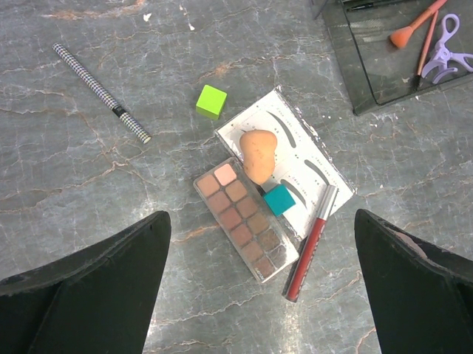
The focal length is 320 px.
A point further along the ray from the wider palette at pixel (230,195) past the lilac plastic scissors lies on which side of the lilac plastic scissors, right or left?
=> Right
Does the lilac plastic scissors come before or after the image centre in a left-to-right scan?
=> After
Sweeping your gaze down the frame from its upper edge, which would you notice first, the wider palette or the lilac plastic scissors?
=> The lilac plastic scissors
